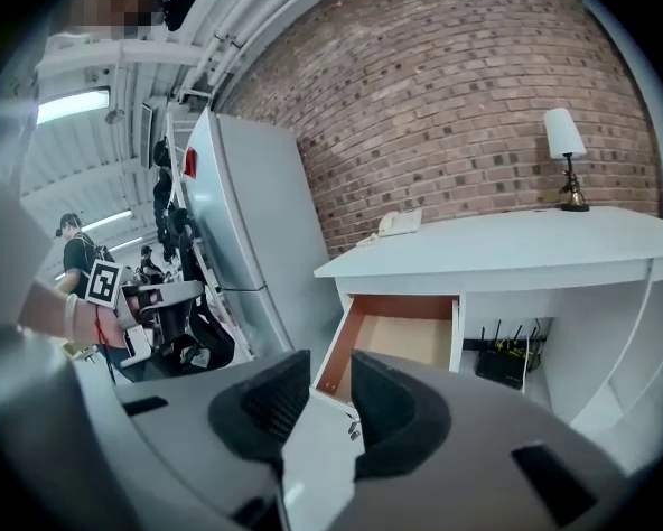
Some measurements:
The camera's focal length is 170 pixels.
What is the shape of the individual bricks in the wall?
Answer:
The individual bricks are rectangular.
Q: distance between pixel x=202, y=151 and the open drawer located at x=404, y=333?
Answer:
1052 mm.
What's the distance from my viewpoint to the open drawer located at x=404, y=333?
Answer:
443 mm.
What's the camera depth reading for pixel x=199, y=202?
Answer:
712 mm.
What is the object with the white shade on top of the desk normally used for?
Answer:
Providing light
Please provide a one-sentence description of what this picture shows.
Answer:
A gripper with two dark jaws is positioned before a white desk with an open drawer, beside a tall refrigerator and a brick wall, while people are visible in the background on the left.
